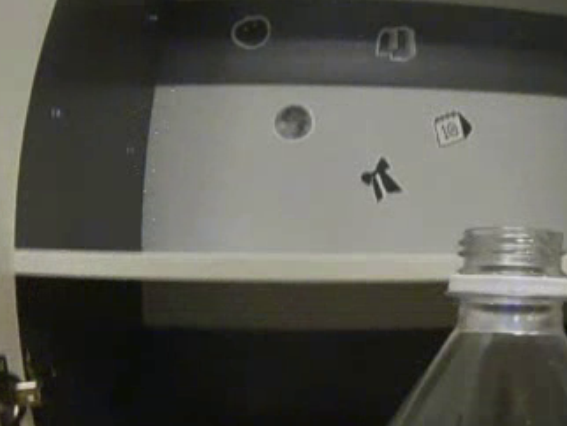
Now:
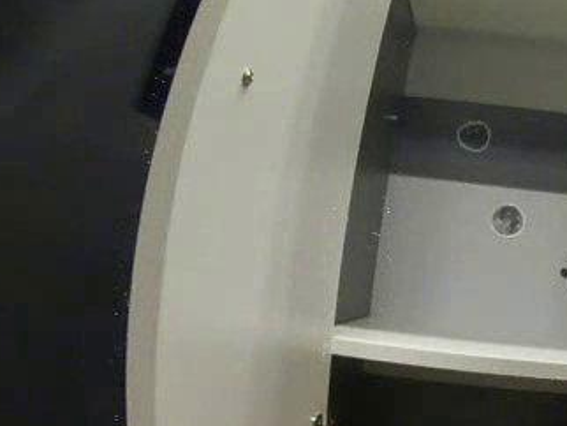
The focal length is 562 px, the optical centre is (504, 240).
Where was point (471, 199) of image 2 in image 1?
[250, 102]
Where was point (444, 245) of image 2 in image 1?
[220, 157]
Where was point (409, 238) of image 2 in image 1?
[180, 153]
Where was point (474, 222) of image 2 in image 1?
[255, 128]
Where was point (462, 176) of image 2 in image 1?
[240, 78]
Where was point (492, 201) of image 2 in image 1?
[274, 102]
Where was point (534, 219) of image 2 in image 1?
[325, 118]
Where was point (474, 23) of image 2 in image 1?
out of view
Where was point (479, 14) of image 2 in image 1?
out of view
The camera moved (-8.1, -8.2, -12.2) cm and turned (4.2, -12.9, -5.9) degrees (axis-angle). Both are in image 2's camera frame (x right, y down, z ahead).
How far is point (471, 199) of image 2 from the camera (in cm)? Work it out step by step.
In image 1: (250, 102)
Lens distortion: too large to triangulate
Depth ≈ 70.7 cm
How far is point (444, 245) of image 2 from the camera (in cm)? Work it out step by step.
In image 1: (220, 157)
Lens distortion: too large to triangulate
Depth ≈ 70.4 cm
